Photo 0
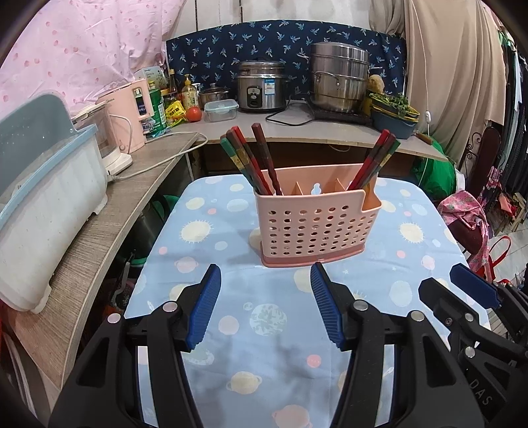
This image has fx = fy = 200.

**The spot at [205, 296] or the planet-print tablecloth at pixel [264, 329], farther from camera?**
The planet-print tablecloth at pixel [264, 329]

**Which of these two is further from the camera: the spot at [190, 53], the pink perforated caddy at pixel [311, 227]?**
The spot at [190, 53]

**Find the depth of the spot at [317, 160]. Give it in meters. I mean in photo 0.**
0.797 meters

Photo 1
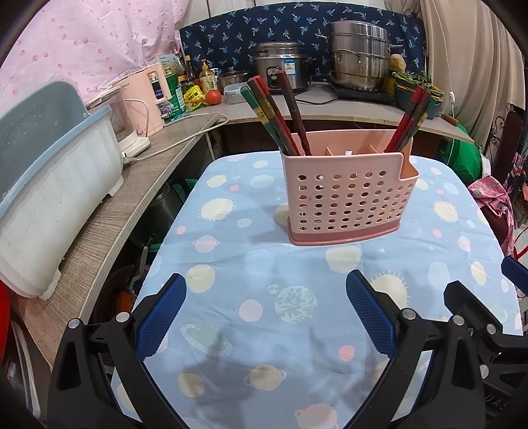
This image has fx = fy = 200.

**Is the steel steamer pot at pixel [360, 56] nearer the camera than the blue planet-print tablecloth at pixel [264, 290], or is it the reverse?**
The blue planet-print tablecloth

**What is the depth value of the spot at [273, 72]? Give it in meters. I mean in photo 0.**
0.758 meters

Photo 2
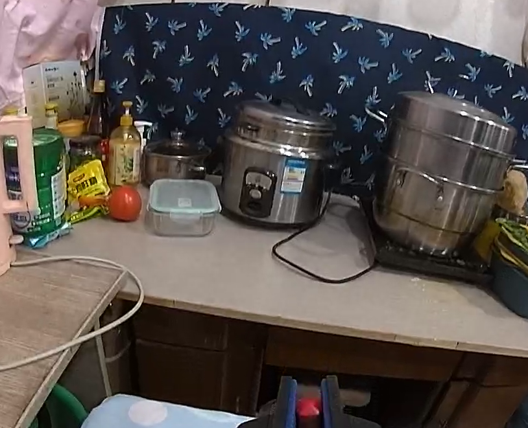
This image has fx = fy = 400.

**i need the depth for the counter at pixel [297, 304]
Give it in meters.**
0.638 meters

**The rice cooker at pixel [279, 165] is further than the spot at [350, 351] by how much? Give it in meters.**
0.108 meters

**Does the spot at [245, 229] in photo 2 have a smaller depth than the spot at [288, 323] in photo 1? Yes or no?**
No

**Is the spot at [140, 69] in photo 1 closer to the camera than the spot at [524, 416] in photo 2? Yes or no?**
Yes

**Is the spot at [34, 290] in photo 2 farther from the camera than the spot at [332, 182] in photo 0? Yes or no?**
Yes

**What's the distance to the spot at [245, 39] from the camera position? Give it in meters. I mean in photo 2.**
1.016 meters

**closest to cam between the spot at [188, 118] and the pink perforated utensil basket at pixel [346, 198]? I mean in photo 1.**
The pink perforated utensil basket at pixel [346, 198]

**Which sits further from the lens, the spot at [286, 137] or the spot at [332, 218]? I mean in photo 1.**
The spot at [332, 218]

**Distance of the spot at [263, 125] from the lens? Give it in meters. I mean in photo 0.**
0.745 meters

